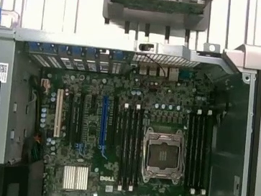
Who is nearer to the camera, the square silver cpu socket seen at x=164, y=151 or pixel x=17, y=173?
pixel x=17, y=173
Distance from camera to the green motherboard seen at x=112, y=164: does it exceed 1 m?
no
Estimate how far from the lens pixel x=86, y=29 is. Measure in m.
0.555
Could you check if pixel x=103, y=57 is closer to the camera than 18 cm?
no
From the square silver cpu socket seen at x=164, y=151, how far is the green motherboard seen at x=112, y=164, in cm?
9.9
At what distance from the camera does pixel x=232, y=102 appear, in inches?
18.6
